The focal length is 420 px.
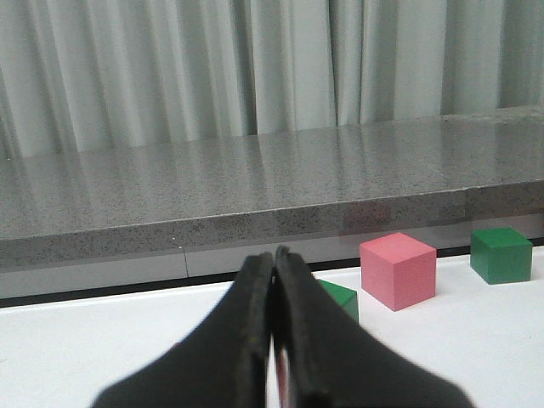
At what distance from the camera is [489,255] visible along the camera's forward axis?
493mm

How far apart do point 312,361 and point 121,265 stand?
0.530 meters

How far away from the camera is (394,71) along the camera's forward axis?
98.6cm

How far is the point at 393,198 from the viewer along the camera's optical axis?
1.759 feet

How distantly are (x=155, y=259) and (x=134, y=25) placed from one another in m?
0.642

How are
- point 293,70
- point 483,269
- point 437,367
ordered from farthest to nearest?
1. point 293,70
2. point 483,269
3. point 437,367

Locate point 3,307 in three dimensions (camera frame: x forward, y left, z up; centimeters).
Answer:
(54.9, 35.2, -16.0)

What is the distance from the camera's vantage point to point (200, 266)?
21.93 inches

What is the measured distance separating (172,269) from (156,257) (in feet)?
0.090

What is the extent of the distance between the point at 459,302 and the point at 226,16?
76.9cm

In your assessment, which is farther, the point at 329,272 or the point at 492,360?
the point at 329,272

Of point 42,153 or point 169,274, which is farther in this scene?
point 42,153

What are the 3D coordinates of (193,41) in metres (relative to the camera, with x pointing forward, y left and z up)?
(0.963, 0.183, 0.331)

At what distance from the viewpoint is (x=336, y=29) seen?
3.161ft

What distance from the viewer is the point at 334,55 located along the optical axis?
97.4 cm

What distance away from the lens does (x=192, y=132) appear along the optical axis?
3.266 ft

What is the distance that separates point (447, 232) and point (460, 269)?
49 mm

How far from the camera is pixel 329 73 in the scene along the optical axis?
970mm

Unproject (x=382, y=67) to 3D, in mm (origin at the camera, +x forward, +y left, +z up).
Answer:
(979, -258, 275)

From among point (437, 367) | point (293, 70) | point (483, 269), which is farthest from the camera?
point (293, 70)

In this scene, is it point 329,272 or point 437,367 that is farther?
point 329,272

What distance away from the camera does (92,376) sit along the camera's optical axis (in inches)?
16.23

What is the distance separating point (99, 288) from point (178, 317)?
0.422 feet
